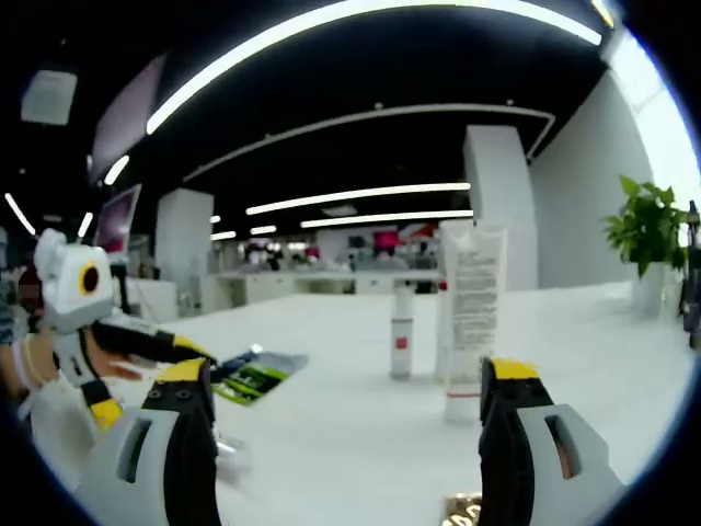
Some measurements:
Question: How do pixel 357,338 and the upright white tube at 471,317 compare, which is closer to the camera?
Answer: The upright white tube at 471,317 is nearer the lens.

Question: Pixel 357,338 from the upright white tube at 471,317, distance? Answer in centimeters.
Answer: Around 32.5cm.

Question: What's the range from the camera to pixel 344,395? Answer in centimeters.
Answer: 24.1cm or so.

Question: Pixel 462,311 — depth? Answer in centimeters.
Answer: I'd estimate 16.4cm.

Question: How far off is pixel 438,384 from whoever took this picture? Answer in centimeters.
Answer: Roughly 24.4cm from the viewpoint.

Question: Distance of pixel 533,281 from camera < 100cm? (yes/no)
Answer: no

